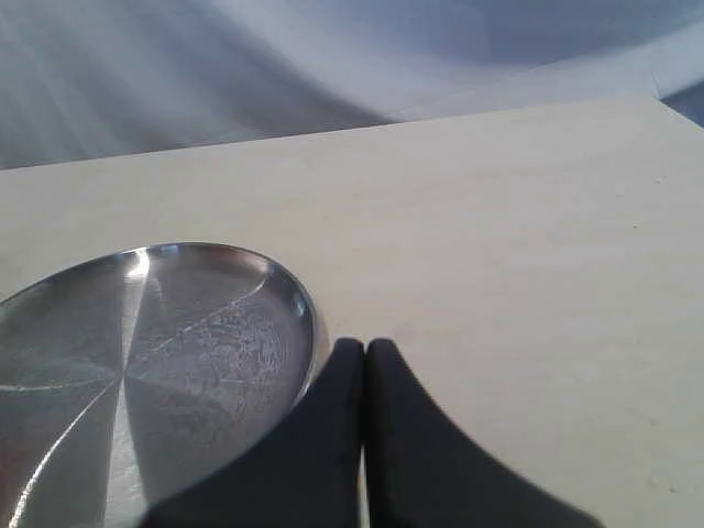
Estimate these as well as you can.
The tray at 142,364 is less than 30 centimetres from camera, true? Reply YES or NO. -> NO
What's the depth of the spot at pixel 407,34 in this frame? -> Around 105.5 centimetres
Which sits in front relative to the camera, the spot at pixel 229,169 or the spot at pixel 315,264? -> The spot at pixel 315,264
